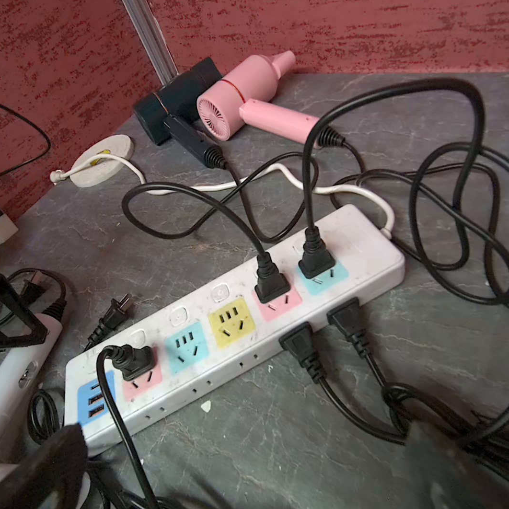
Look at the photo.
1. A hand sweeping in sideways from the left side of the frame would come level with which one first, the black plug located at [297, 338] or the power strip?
The power strip
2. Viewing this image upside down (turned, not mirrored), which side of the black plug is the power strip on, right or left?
Right
